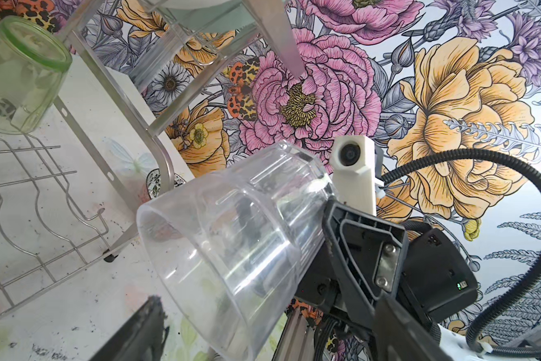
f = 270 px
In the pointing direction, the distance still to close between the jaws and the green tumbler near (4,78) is 20.4 centimetres.
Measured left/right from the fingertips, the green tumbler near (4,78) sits 24.7 centimetres to the left.
